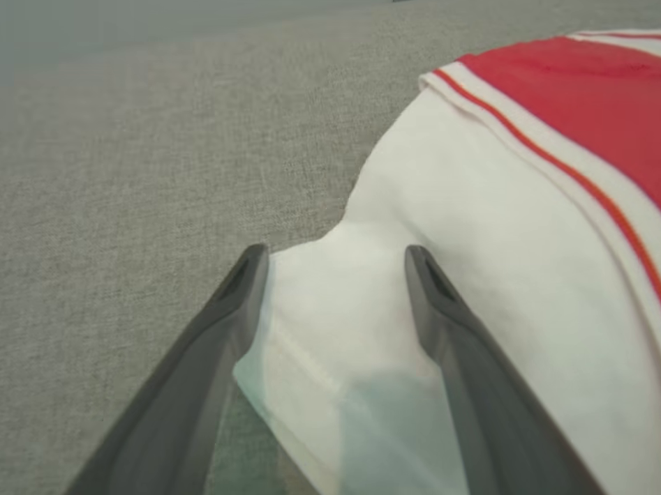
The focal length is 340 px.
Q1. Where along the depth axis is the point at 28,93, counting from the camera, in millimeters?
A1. 186mm

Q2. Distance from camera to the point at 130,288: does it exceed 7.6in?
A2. no

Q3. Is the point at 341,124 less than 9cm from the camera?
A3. no

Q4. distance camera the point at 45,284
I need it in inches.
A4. 4.7in

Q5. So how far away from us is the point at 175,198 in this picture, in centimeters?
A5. 13.3cm

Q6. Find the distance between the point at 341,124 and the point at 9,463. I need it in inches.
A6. 6.4in

